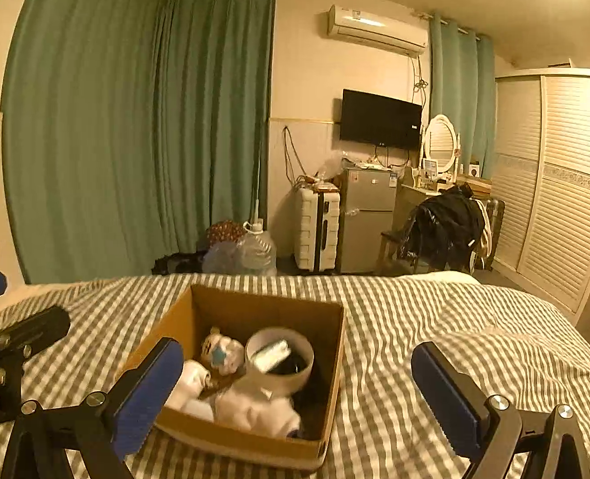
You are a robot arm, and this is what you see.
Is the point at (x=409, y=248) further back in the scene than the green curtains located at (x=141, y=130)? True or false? false
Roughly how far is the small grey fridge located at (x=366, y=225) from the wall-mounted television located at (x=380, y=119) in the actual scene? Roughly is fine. 0.9 m
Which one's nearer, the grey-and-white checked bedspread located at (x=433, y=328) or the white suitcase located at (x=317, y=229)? the grey-and-white checked bedspread
